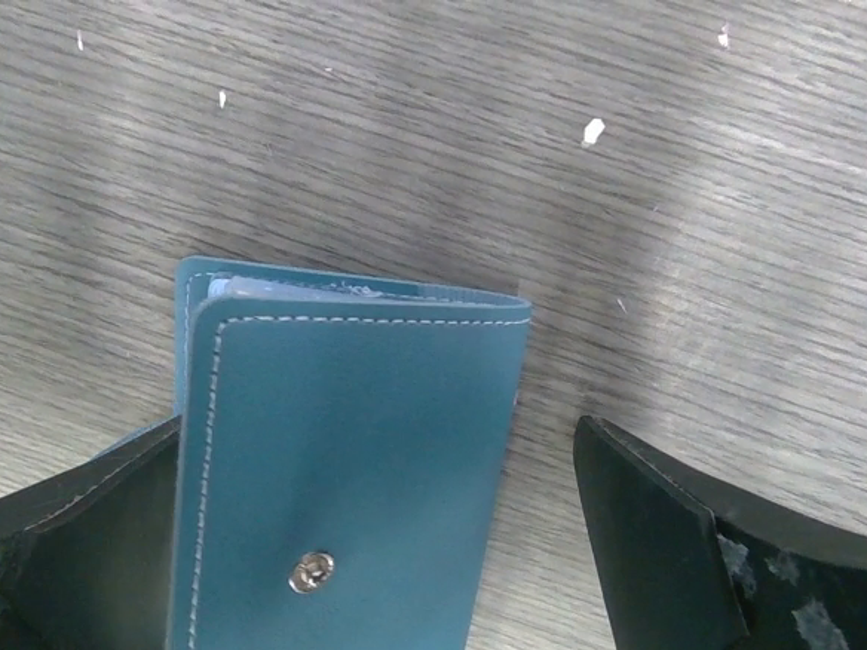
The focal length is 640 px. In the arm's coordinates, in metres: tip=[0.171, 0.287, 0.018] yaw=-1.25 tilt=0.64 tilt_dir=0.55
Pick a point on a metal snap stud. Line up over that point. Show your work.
Metal snap stud: at (313, 570)
Going straight down, the gripper lands at: (389, 431)
Error right in the picture ≈ -0.006 m
Error up in the picture ≈ -0.011 m
Picture right, in the arm's axes = (cos(yaw), sin(yaw)) = (cos(-1.25), sin(-1.25)) = (0.315, -0.949)
Picture up, in the arm's axes = (-sin(yaw), cos(yaw)) = (0.949, 0.315)
Move = error right * picture right + error up * picture up = -0.006 * (0.315, -0.949) + (-0.011) * (0.949, 0.315) = (-0.012, 0.002) m
Goal = tip + move = (0.171, 0.287) + (-0.012, 0.002) = (0.159, 0.289) m
Length of the move = sqrt((-0.012)^2 + 0.002^2) = 0.012 m
Lined up to begin with (within 0.02 m)? 0.012 < 0.02, so yes
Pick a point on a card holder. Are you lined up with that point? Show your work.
Card holder: at (349, 371)
Going straight down, the gripper lands at: (389, 431)
Error right in the picture ≈ 0.001 m
Error up in the picture ≈ 0.025 m
Picture right, in the arm's axes = (cos(yaw), sin(yaw)) = (cos(-1.25), sin(-1.25)) = (0.315, -0.949)
Picture up, in the arm's axes = (-sin(yaw), cos(yaw)) = (0.949, 0.315)
Move = error right * picture right + error up * picture up = 0.001 * (0.315, -0.949) + 0.025 * (0.949, 0.315) = (0.024, 0.007) m
Goal = tip + move = (0.171, 0.287) + (0.024, 0.007) = (0.195, 0.294) m
Length of the move = sqrt(0.024^2 + 0.007^2) = 0.025 m
Lined up (within 0.02 m)? 0.025 >= 0.02, so no
